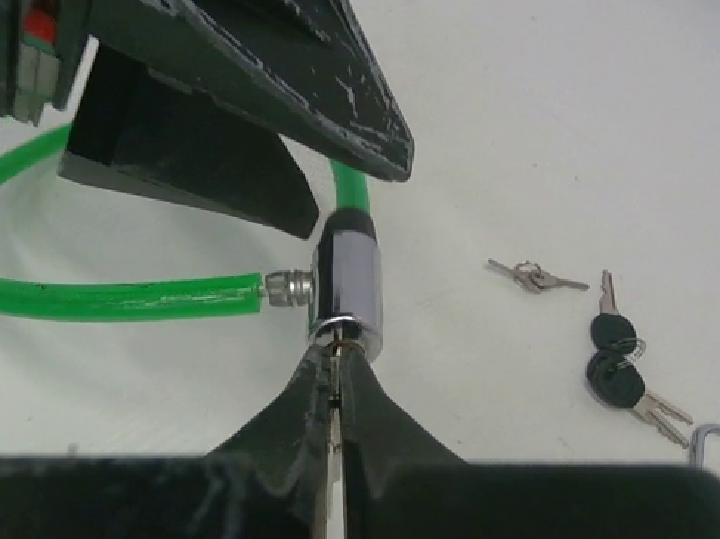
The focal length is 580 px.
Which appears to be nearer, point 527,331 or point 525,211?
point 527,331

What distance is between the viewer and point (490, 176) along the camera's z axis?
1.183 ft

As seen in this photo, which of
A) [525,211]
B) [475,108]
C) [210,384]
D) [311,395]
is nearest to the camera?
[311,395]

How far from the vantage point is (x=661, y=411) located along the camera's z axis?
0.28 metres

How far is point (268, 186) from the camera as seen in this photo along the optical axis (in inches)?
7.28

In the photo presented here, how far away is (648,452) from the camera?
26.8 cm

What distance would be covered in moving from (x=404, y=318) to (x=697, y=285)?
0.567 ft

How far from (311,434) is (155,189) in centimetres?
11.5

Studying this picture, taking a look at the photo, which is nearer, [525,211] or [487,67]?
[525,211]

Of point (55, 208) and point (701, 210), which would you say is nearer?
point (55, 208)

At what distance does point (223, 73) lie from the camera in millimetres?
119

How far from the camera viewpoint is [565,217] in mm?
348

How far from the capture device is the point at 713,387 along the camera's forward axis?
0.29m

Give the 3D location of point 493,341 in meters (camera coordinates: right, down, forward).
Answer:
(0.067, 0.037, 0.293)

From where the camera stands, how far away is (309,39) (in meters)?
0.14

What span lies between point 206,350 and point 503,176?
20.9cm

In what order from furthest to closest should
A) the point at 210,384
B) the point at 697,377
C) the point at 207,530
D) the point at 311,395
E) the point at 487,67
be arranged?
the point at 487,67 > the point at 697,377 > the point at 210,384 > the point at 311,395 > the point at 207,530

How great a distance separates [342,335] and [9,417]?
0.18m

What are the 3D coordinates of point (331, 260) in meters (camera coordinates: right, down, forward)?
(-0.008, -0.002, 0.164)

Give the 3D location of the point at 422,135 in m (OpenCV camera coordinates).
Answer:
(0.040, -0.086, 0.375)

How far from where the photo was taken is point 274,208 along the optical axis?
18.6 cm

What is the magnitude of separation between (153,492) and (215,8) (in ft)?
0.38

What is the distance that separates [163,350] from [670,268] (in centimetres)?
28.3
